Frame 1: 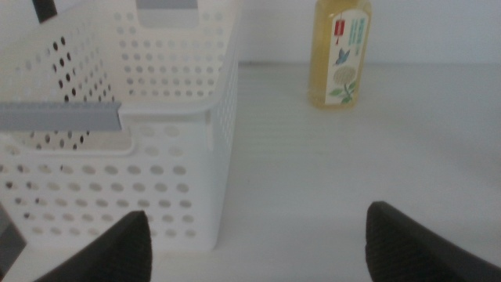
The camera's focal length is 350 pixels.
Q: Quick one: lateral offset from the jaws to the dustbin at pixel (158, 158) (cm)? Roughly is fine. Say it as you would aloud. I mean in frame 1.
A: Six centimetres to the left
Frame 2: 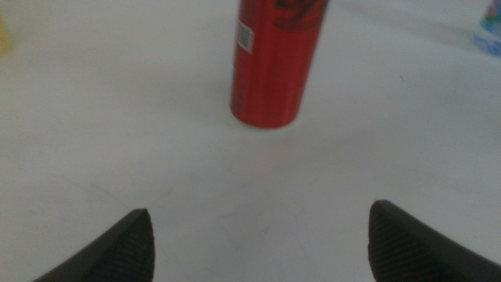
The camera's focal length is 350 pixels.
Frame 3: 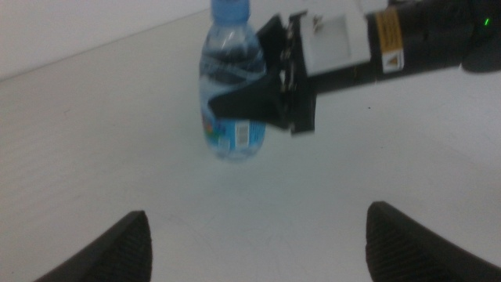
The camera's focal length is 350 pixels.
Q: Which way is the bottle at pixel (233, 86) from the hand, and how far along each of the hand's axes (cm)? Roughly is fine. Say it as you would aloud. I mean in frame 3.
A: Two centimetres to the left, one centimetre up, nineteen centimetres forward
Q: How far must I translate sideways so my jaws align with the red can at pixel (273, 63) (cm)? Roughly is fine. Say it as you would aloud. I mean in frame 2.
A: One centimetre to the right
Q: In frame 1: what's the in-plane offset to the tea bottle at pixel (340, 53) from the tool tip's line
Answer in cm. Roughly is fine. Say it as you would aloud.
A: Eleven centimetres to the right, two centimetres up
